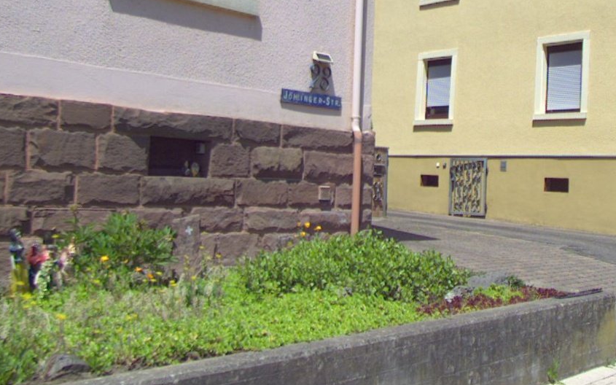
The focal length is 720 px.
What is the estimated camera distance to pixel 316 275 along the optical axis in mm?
4728

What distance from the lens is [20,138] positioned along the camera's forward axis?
5.36 m

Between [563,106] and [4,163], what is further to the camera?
[563,106]

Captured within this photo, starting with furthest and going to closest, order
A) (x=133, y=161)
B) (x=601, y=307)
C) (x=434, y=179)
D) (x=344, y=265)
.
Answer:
(x=434, y=179) > (x=601, y=307) > (x=133, y=161) > (x=344, y=265)

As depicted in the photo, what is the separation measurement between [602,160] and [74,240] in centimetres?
1166

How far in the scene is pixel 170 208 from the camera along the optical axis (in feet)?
20.2

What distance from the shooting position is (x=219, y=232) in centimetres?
650

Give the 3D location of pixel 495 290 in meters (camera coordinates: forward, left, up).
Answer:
(5.36, -1.41, -0.71)

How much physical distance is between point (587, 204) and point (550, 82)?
2.70 m

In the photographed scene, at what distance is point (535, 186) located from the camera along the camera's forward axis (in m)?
15.1

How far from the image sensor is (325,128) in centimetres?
724

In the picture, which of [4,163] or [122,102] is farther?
[122,102]

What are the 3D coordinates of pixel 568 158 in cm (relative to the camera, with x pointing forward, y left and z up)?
(1449, -535, 66)

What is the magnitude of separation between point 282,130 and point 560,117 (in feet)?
31.4

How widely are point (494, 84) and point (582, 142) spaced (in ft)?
8.42

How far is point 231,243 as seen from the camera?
657cm

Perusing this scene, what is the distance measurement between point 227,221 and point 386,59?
1283 centimetres

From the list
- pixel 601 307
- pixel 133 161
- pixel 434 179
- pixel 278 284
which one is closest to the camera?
pixel 278 284

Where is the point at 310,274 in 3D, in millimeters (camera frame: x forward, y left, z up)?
(4764, -24, -517)

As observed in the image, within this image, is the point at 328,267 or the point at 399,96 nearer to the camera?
the point at 328,267

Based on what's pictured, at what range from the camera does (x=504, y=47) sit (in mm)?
15779

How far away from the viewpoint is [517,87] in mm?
15518

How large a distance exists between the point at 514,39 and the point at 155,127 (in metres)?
11.5
